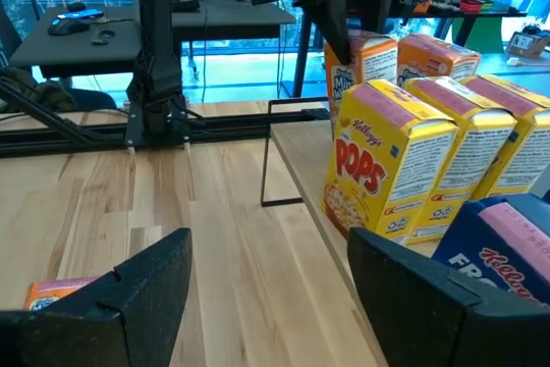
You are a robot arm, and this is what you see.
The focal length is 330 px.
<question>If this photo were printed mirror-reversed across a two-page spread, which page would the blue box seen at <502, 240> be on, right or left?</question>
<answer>Left.</answer>
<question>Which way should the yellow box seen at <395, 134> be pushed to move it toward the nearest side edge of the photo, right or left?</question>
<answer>Right.</answer>
